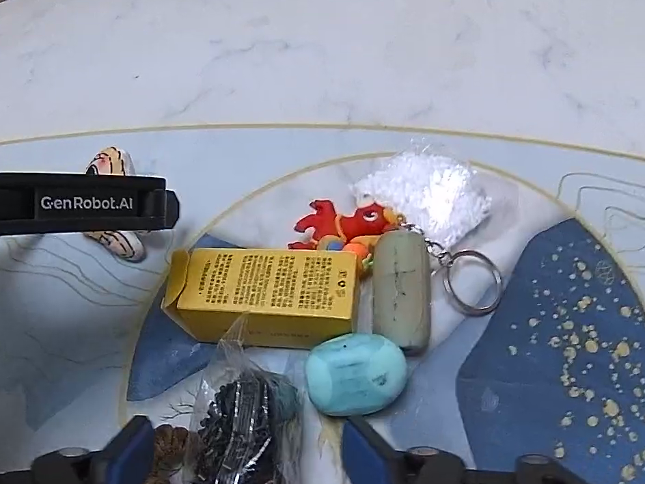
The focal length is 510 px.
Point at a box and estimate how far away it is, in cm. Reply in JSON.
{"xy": [300, 297], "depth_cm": 19.6}
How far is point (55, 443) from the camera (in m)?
0.220
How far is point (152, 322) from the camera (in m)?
0.242
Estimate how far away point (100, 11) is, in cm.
44.7
